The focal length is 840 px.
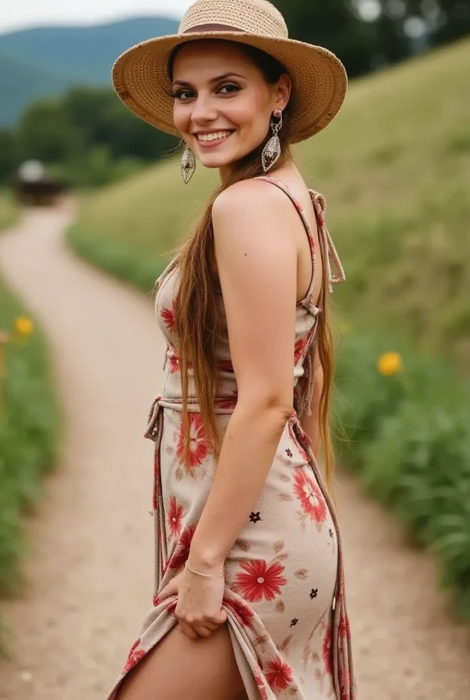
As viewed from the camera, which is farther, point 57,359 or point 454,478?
point 57,359

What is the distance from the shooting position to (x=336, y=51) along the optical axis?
40.2 meters

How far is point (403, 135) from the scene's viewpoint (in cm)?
1474

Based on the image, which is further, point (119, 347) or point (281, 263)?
point (119, 347)

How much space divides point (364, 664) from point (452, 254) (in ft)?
17.8

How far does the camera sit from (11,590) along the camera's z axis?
4.04m

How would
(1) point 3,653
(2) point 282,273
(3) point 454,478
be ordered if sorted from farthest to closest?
(3) point 454,478
(1) point 3,653
(2) point 282,273

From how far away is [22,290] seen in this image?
47.5 ft

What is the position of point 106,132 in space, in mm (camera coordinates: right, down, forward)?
(-9958, -16862, 65438)

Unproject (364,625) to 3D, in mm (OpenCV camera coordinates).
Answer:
(574, 1223, 3734)

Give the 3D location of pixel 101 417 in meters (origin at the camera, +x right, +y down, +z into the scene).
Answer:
(-1.14, 0.57, 7.17)

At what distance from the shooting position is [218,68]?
168cm

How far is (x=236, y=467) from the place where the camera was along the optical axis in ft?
4.98

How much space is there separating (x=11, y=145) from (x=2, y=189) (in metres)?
13.1

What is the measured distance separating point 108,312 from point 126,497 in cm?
688

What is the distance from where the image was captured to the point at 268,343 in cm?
151

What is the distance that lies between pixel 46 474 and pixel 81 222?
21.5m

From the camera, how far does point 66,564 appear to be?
4.45 m

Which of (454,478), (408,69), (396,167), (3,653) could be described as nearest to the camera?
(3,653)

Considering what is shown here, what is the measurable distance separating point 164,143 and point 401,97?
4167 centimetres

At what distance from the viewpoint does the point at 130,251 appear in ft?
56.4

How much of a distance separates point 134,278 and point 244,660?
43.3 feet

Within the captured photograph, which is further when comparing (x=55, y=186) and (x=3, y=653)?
(x=55, y=186)
